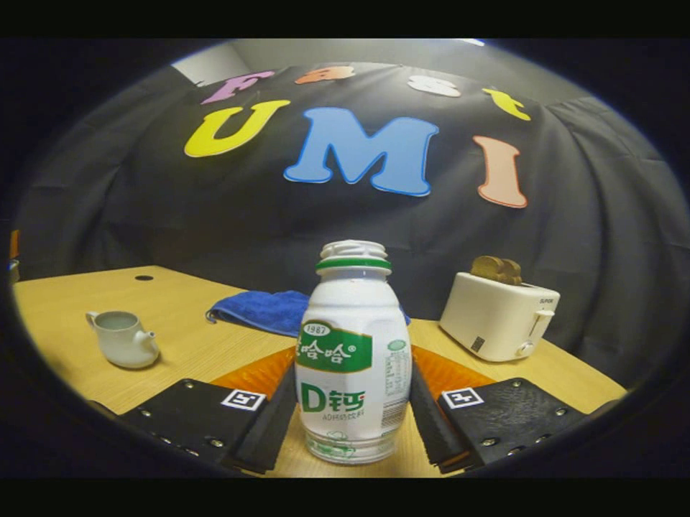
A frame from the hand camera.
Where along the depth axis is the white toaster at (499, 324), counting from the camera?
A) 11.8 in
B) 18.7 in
A
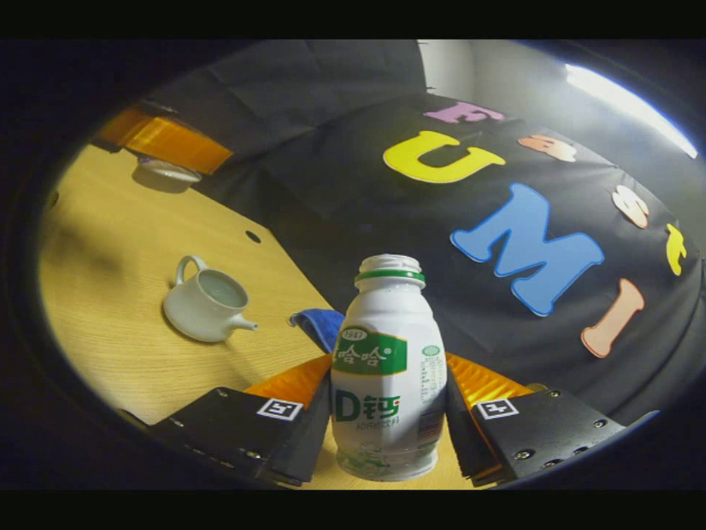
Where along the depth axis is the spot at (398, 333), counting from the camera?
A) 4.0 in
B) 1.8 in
A
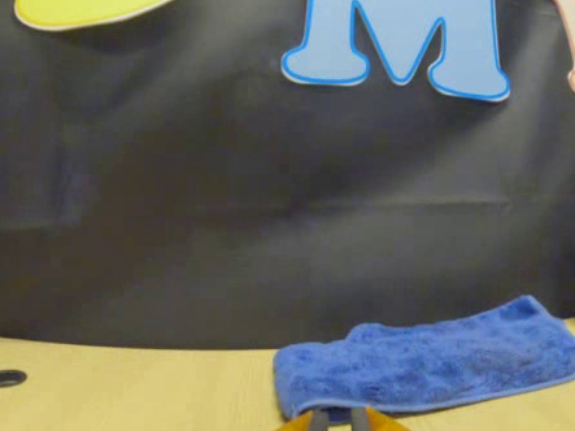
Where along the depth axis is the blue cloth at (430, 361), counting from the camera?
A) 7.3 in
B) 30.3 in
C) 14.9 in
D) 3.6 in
C
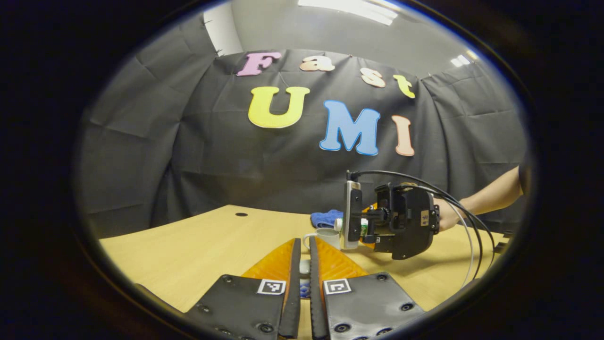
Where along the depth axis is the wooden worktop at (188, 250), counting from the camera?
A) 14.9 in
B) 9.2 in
B
